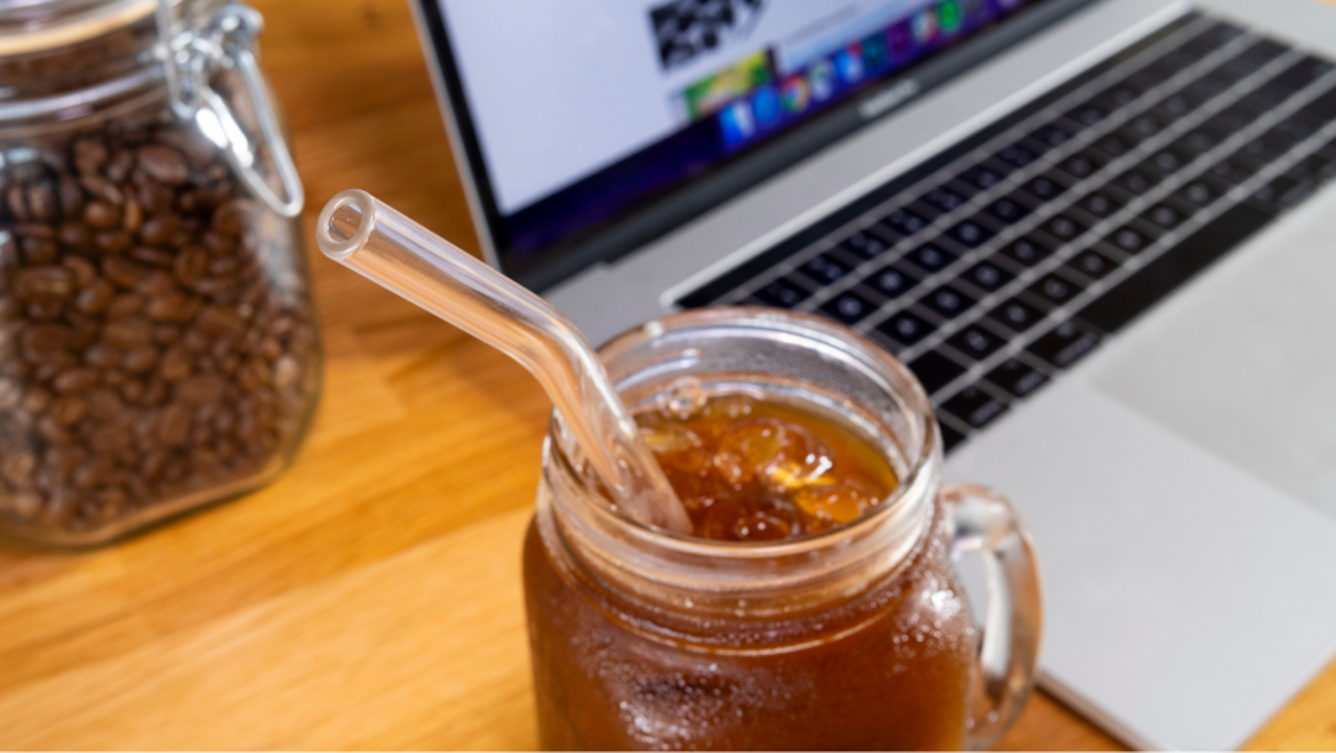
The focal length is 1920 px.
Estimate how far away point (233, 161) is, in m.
0.48
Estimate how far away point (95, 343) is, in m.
0.47
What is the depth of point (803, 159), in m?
0.63
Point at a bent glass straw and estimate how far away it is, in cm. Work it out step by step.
Pixel: (508, 333)
Opposite edges: (339, 195), (690, 529)
Apparent size = √((690 - 339)² + (529 - 195)²) = 485 px
True size ≈ 8.7 cm
Distance = focal length · true size / apparent size = 1920 · 8.7 / 485 = 34.4 cm
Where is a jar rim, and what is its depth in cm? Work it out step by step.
Pixel: (748, 561)
Opposite edges: (538, 507), (940, 449)
Apparent size = √((940 - 538)² + (507 - 449)²) = 406 px
True size ≈ 7.7 cm
Distance = focal length · true size / apparent size = 1920 · 7.7 / 406 = 36.4 cm
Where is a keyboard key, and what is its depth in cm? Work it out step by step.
Pixel: (1173, 267)
Opposite edges: (1090, 323), (1259, 210)
Apparent size = √((1259 - 1090)² + (323 - 210)²) = 203 px
True size ≈ 6.2 cm
Distance = focal length · true size / apparent size = 1920 · 6.2 / 203 = 58.6 cm
